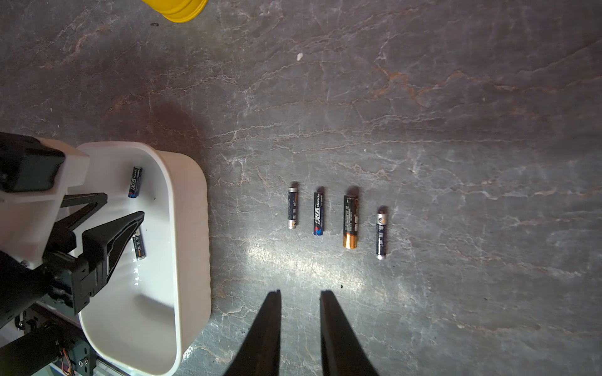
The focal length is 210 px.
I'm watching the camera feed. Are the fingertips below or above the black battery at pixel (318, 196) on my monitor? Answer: below
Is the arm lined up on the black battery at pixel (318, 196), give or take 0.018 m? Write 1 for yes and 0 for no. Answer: 0
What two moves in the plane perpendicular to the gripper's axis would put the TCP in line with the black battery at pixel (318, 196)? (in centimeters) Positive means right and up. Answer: 2.1, -2.0
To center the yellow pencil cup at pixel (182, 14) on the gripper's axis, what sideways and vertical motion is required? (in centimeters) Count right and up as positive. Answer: -13.4, 14.2
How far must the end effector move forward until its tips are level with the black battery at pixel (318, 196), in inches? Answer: 5.0
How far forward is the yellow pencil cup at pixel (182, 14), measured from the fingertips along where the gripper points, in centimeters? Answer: 23.5
